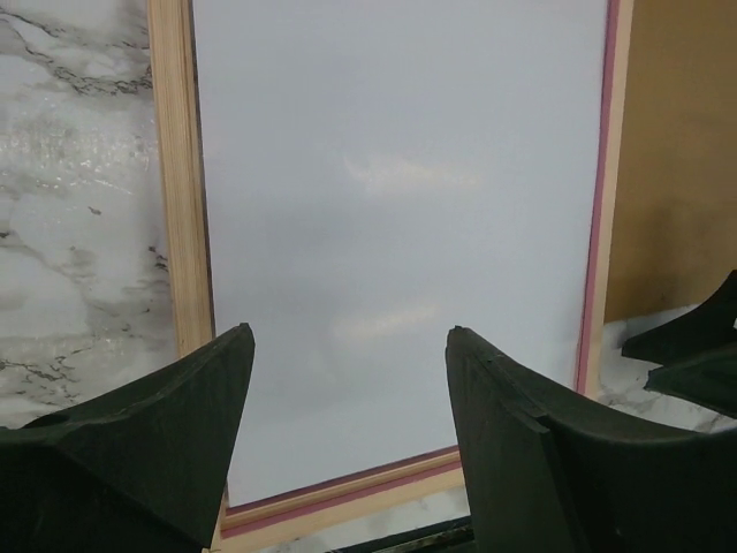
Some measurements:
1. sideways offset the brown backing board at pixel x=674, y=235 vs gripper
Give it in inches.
11.8 inches right
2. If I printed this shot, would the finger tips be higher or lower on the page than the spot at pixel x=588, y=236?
lower
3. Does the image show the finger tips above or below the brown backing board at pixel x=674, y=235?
below
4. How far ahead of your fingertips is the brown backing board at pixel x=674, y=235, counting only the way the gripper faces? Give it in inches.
9.1 inches
